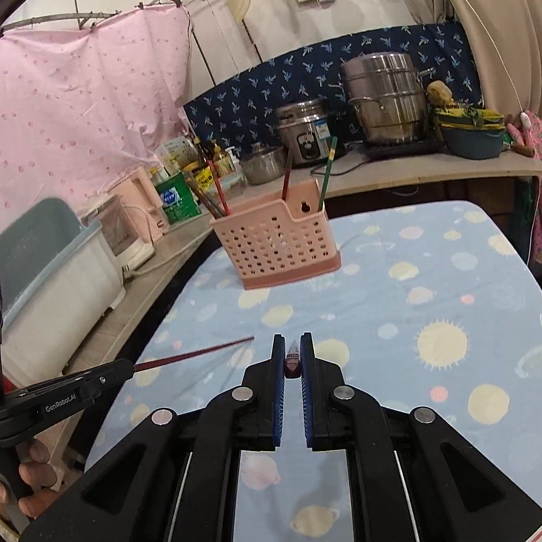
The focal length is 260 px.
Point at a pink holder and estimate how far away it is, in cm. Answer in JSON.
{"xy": [274, 242], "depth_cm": 41.6}
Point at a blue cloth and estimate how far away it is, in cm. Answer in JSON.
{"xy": [432, 314], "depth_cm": 29.4}
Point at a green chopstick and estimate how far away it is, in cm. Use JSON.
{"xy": [332, 153], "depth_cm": 37.2}
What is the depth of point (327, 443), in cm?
6.2
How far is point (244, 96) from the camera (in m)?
1.017
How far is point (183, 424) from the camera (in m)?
0.065
